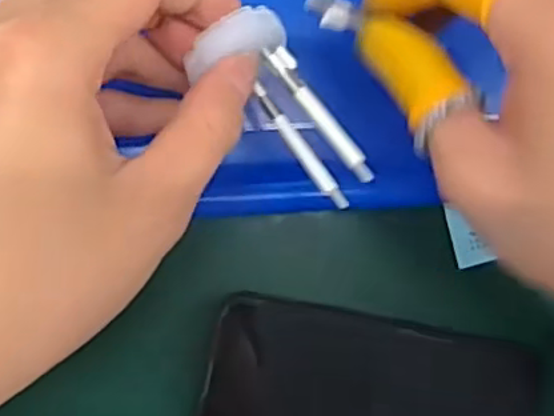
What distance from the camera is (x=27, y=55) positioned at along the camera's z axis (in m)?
0.185

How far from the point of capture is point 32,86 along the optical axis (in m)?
0.187

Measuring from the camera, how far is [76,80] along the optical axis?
0.194 m

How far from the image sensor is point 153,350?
322 millimetres

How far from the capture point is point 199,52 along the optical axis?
0.240 meters

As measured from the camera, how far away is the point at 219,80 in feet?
0.765

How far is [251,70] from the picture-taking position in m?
0.246

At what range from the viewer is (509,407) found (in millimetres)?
327

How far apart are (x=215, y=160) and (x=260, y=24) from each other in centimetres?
4.9

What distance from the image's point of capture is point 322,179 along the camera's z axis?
24.9 cm

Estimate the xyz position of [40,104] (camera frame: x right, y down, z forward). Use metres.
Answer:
(-0.059, -0.026, 0.189)

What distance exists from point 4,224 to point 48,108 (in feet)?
0.105

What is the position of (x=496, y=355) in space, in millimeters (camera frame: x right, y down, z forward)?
(96, 65, 329)

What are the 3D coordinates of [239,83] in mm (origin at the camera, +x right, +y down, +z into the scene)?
(-12, -39, 239)
